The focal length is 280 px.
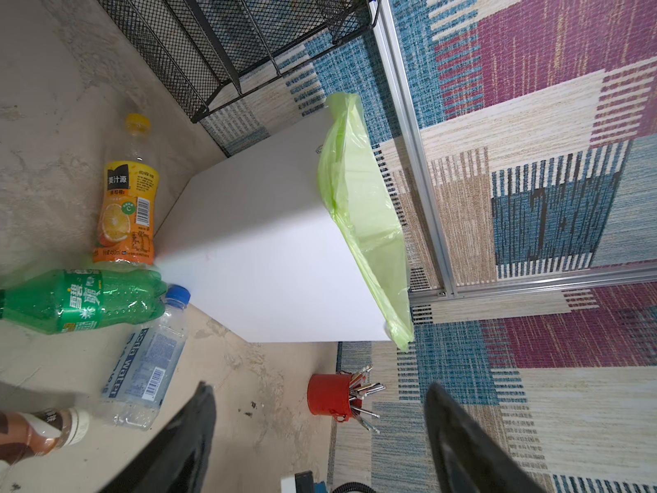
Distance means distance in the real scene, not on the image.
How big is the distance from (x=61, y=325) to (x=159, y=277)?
10.2 centimetres

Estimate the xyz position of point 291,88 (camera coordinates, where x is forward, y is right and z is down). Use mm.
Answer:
(511, -71, -279)

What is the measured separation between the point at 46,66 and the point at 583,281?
3.830 feet

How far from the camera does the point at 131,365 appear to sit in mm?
318

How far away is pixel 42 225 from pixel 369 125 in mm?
514

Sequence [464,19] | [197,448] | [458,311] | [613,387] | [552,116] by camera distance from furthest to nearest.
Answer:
[458,311]
[613,387]
[552,116]
[464,19]
[197,448]

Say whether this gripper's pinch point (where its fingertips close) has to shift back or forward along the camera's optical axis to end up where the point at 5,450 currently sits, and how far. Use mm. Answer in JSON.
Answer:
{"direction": "forward", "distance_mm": 124}

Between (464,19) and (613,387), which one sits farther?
(613,387)

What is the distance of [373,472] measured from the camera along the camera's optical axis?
2.445 feet

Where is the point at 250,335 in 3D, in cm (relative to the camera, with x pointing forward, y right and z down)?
(52.0, -14.8, 15.6)

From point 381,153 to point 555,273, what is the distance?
0.615 m

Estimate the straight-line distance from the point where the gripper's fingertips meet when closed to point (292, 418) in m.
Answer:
0.644

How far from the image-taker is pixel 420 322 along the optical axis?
921 millimetres

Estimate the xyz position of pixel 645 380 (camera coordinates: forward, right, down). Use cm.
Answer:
(62.6, 68.2, 26.8)

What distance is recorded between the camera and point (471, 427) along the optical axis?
74 mm

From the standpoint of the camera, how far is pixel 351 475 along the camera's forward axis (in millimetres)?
762

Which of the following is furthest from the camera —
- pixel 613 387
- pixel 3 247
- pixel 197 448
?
pixel 613 387

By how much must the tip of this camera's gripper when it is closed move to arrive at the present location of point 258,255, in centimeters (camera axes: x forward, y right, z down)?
(21.3, -7.5, -4.0)

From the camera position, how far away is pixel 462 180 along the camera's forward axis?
0.608 meters

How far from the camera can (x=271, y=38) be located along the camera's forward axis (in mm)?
445

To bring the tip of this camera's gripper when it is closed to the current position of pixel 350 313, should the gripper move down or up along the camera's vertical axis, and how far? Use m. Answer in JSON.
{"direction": "down", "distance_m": 0.038}

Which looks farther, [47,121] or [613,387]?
[613,387]

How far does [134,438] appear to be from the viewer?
1.140 feet

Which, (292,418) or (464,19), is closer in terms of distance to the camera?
(464,19)

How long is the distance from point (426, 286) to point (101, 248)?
85.9 centimetres

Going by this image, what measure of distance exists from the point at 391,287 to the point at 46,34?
1.920ft

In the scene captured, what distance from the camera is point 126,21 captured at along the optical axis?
0.419m
